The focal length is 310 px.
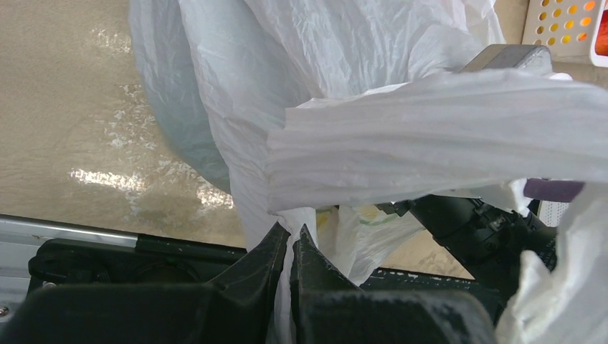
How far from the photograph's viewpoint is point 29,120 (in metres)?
0.231

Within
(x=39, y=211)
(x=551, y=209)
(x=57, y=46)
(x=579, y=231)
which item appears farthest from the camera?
(x=551, y=209)

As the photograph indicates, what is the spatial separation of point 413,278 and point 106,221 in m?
0.367

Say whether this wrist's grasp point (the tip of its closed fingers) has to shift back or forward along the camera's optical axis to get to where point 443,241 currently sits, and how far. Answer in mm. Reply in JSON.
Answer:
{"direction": "forward", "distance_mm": 55}

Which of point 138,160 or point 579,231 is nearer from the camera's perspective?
point 579,231

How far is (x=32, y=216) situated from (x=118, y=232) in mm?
62

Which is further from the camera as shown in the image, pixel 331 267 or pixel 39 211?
pixel 39 211

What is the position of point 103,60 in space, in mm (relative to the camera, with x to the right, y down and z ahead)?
(-160, -89, 238)

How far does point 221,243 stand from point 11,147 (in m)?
0.182

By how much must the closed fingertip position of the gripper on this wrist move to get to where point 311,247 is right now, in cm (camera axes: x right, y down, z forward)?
(0.9, 0.0, -4.4)

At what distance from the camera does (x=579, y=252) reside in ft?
0.386

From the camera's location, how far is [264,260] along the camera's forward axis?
91mm

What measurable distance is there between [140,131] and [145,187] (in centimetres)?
5.0

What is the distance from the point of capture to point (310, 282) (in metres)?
0.075

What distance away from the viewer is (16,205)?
0.790ft

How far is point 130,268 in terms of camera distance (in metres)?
0.274

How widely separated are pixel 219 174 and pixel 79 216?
0.394 feet

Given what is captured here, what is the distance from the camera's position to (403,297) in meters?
0.033

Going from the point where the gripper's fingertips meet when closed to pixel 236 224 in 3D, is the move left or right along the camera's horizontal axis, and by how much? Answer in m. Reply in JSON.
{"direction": "left", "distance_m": 0.065}

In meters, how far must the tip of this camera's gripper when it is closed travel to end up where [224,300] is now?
0.109

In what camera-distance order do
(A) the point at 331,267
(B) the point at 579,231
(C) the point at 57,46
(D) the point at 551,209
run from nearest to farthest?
(A) the point at 331,267, (B) the point at 579,231, (C) the point at 57,46, (D) the point at 551,209

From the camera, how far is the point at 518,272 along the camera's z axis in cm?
17.7

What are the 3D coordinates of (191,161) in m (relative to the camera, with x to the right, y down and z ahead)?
(-0.107, -0.012, 0.278)

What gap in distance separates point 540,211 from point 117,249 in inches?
18.76

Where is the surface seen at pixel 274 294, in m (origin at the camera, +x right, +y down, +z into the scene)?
(-0.009, 0.032, 0.082)

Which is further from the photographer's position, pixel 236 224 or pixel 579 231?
pixel 236 224

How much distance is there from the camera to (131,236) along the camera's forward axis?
27.7cm
